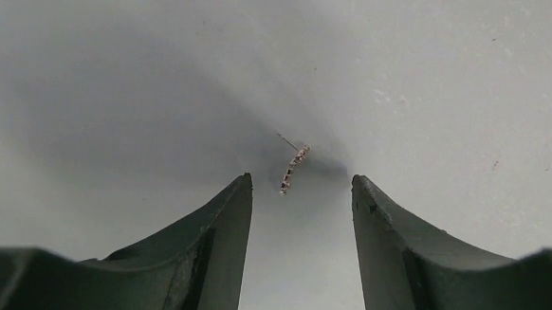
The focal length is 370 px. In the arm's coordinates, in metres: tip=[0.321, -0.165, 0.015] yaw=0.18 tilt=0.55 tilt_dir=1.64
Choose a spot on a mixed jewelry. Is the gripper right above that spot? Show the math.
Mixed jewelry: pixel (290, 171)
Going straight down, the gripper lands at: (299, 175)
Gap right in the picture ≈ -0.004 m
Gap up in the picture ≈ 0.003 m
Picture right, in the arm's axes = (cos(yaw), sin(yaw)) = (cos(0.18), sin(0.18)) = (0.984, 0.179)
Picture up, in the arm's axes = (-sin(yaw), cos(yaw)) = (-0.179, 0.984)
Move = gap right × picture right + gap up × picture up = -0.004 × (0.984, 0.179) + 0.003 × (-0.179, 0.984) = (-0.004, 0.002) m
Target = tip + move = (0.321, -0.165) + (-0.004, 0.002) = (0.317, -0.163) m
Length of the move = √((-0.004)² + 0.002²) = 0.004 m
Lined up (within 0.02 m)? 0.004 < 0.02, so yes
